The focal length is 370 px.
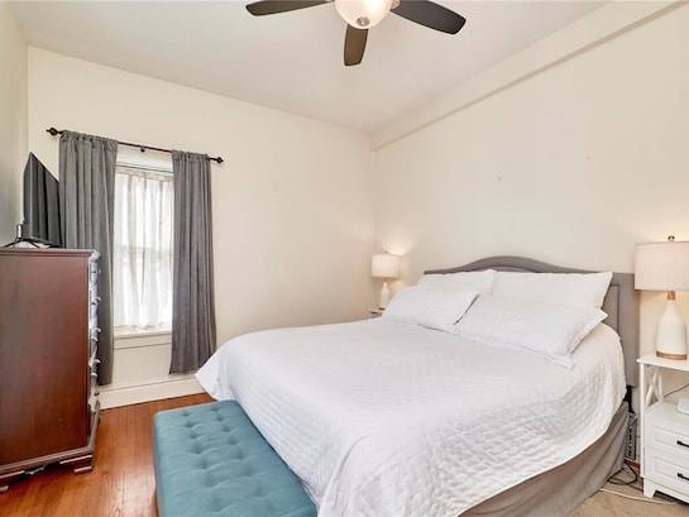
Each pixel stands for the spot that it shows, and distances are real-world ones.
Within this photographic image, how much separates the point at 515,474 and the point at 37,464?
2393 millimetres

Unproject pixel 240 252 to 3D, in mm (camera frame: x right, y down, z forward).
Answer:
(-1021, -63, 3716)

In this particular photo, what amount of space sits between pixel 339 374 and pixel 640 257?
174 centimetres

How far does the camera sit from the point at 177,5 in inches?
94.2

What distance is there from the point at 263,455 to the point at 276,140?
319 centimetres

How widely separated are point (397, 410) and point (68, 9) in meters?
3.14

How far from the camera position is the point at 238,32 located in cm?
263

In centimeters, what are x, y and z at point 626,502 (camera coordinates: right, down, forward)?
(138, 120, 174)

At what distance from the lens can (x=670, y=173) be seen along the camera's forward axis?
2.05 metres

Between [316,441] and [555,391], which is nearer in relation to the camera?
[316,441]

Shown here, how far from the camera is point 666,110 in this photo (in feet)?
6.75

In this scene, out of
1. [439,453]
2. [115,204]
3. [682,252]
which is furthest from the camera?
[115,204]

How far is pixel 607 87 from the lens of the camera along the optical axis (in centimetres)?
233

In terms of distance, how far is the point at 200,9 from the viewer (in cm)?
241

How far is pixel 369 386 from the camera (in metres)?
1.47

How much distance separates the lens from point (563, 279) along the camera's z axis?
2.34 meters

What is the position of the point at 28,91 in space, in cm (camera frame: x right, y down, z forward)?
(-236, -125, 288)

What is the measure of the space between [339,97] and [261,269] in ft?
6.17

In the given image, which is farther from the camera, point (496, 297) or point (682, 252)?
point (496, 297)

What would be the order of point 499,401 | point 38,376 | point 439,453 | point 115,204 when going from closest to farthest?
1. point 439,453
2. point 499,401
3. point 38,376
4. point 115,204

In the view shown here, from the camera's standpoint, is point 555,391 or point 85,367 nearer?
point 555,391

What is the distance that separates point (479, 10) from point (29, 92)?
329 centimetres

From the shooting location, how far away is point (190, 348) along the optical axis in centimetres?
336
